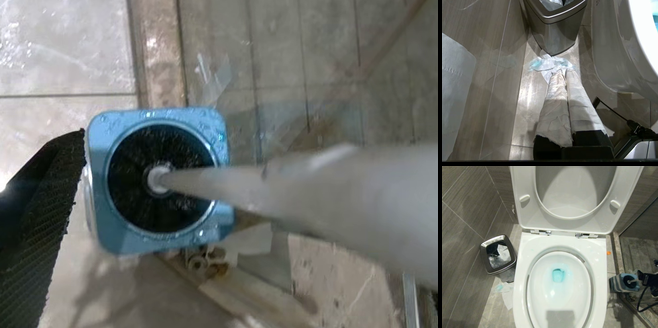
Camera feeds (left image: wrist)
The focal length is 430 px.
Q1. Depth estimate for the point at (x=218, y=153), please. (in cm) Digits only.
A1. 31

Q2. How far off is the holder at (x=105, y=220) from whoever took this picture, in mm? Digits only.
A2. 288

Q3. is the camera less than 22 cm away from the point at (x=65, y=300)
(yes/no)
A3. no

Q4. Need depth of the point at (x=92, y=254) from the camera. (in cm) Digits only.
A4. 45

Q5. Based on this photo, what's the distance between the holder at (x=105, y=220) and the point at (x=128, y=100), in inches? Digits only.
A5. 8

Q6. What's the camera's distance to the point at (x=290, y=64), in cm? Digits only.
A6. 52

